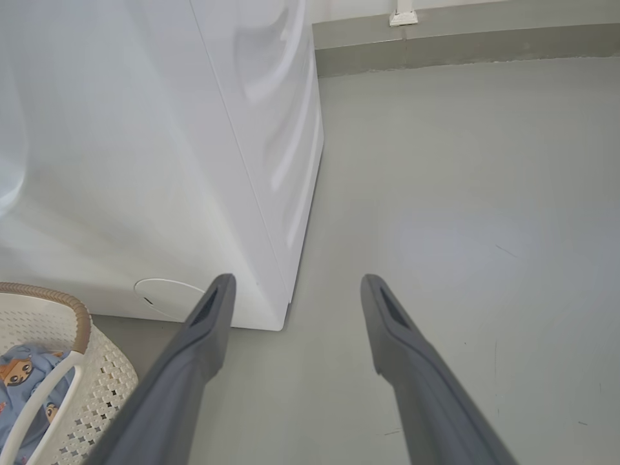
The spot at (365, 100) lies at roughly 0.710 m from the camera.
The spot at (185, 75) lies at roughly 0.165 m from the camera.
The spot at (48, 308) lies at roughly 0.326 m from the camera.
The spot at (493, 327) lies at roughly 0.357 m from the camera.
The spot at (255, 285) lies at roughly 0.290 m from the camera.
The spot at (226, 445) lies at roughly 0.319 m from the camera.
